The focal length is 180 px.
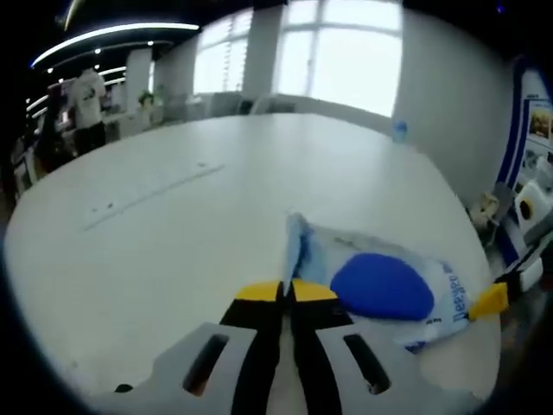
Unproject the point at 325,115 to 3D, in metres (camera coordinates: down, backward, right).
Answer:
(-1.129, -2.135, 0.534)

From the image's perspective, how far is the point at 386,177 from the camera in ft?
1.343

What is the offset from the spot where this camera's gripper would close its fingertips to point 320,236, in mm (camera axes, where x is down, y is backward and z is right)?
(-16, -59, 40)

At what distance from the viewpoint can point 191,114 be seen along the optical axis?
6.998 feet

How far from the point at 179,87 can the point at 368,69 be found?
4353mm

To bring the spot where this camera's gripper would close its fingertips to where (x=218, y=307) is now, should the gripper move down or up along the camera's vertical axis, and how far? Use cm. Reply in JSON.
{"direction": "down", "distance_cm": 3.0}

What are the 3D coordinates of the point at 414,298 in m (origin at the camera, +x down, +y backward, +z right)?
(0.079, -0.107, 0.107)

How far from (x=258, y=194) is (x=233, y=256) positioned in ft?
0.393

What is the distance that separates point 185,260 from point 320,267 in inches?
4.93

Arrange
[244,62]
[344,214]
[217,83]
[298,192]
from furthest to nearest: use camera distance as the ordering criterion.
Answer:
[217,83] > [244,62] > [298,192] > [344,214]

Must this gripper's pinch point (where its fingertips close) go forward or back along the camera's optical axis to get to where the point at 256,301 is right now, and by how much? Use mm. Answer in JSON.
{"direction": "back", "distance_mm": 43}

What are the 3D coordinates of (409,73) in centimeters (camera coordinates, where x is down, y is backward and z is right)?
(-144.7, -128.2, 139.5)

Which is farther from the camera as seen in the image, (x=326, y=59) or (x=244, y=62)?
(x=244, y=62)

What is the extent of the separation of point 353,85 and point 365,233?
7.382ft

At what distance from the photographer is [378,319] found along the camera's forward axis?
0.106m

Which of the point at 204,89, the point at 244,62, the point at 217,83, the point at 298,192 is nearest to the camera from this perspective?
the point at 298,192

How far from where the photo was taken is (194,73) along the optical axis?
10.051 ft

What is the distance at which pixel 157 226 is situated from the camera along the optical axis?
17.8 cm

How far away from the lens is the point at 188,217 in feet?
0.662

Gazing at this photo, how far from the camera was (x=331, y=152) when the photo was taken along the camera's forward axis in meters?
0.509

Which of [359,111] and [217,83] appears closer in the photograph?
[359,111]

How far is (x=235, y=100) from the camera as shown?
6.972 ft

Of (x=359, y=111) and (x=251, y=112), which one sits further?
(x=359, y=111)

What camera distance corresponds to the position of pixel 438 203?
1.103 ft

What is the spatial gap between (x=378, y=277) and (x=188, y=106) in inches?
109.45

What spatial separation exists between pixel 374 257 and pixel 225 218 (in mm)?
168

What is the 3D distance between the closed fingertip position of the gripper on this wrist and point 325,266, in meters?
0.046
